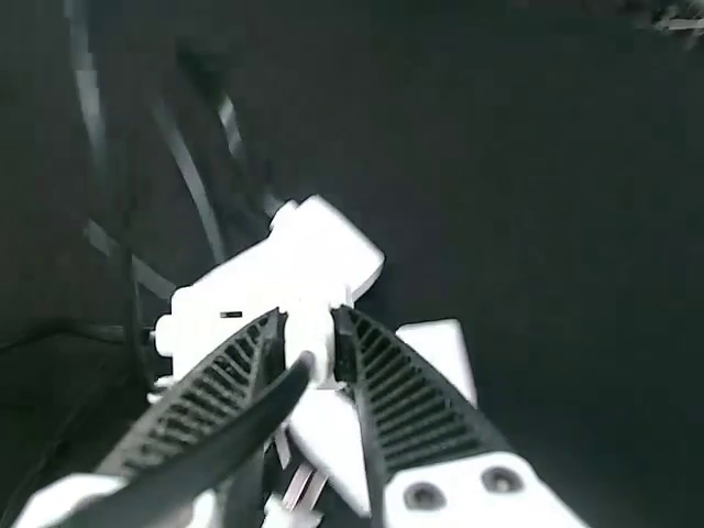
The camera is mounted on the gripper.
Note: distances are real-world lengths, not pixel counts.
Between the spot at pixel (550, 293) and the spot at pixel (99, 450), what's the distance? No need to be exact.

22cm

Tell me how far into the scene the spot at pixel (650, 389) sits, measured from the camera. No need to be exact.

24cm

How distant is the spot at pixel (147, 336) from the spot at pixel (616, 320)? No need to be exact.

23cm

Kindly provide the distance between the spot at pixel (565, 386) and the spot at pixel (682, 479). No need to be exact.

6cm

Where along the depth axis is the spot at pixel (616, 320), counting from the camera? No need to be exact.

25cm

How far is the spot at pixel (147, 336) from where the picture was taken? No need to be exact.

23cm

